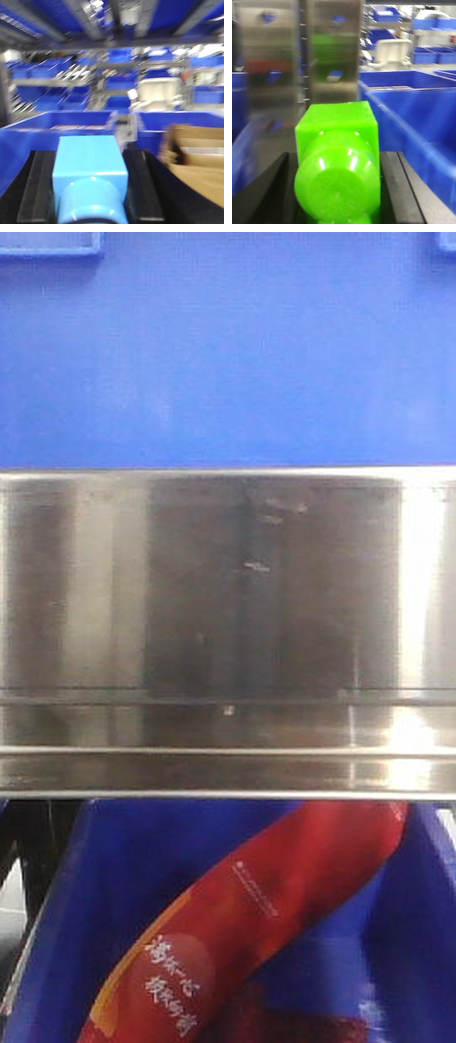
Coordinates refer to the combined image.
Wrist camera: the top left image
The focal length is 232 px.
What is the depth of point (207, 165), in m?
0.343
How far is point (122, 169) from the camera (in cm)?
9.2
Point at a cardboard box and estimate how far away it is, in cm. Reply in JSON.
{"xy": [200, 158], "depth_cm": 35.1}
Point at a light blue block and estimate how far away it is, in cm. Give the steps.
Position in the image: (89, 168)
Endpoints: (53, 179), (127, 179)
Apparent size = 127 - 53 = 74 px
True size ≈ 2.8 cm
Depth = focal length × true size / apparent size = 232 × 2.8 / 74 = 8.8 cm
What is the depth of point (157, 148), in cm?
66.5
